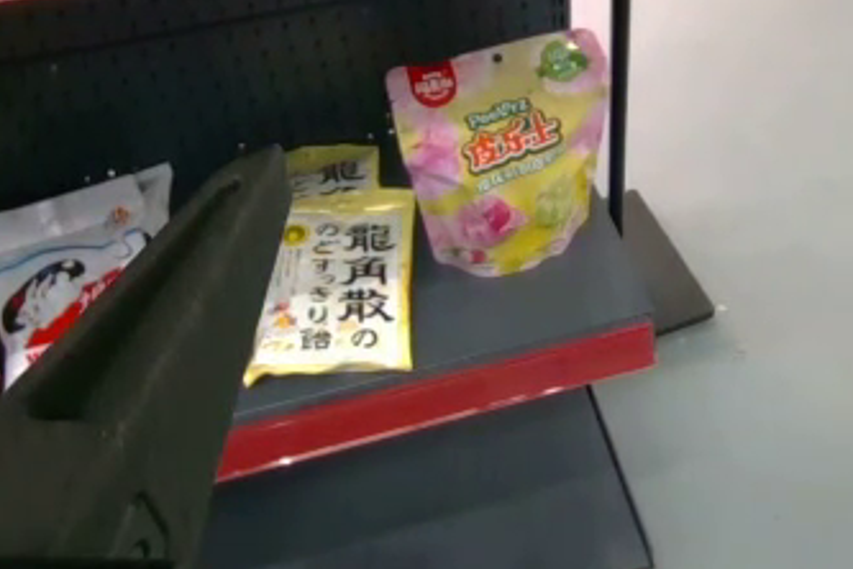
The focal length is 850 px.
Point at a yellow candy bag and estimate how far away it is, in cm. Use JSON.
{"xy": [498, 111], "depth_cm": 65.8}
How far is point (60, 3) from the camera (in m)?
0.714
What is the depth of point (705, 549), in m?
1.152
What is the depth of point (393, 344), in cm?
68.5
